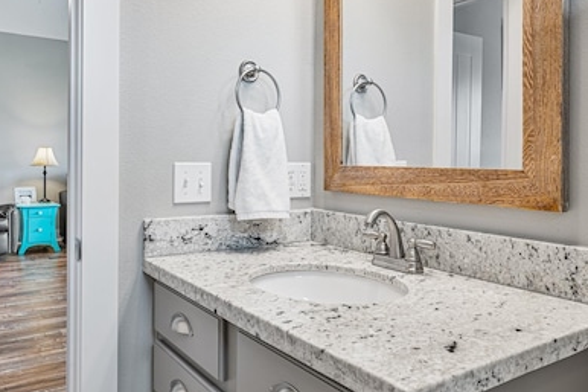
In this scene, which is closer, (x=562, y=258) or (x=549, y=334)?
(x=549, y=334)

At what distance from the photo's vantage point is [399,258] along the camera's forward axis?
1.28 meters

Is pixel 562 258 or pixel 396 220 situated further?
pixel 396 220

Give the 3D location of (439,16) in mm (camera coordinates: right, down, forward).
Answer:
(380, -471, 1297)

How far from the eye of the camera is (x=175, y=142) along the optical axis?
1431 millimetres

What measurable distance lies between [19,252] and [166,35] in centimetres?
555

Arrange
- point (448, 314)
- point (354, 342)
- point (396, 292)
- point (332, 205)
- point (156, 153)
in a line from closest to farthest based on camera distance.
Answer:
point (354, 342), point (448, 314), point (396, 292), point (156, 153), point (332, 205)

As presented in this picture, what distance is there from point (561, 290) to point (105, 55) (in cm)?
119

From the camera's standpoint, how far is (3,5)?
5.55 m

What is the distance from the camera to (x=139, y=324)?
4.61 feet

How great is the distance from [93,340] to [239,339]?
54 centimetres

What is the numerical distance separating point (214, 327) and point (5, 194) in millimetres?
6630

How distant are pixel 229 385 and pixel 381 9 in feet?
3.55

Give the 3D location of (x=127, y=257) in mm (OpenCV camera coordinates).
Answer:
(-450, 161, 1377)

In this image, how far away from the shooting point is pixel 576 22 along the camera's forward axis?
0.99m

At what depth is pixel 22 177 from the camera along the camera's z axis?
22.1ft

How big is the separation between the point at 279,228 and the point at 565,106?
0.89 m

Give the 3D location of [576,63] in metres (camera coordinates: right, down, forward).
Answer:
(0.56, -0.26, 0.99)

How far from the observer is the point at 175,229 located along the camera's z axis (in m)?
1.43

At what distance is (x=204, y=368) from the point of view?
3.68 ft

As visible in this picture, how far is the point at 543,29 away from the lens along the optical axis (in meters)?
1.02

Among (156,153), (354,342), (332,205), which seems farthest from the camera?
(332,205)

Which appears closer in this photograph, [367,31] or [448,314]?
[448,314]
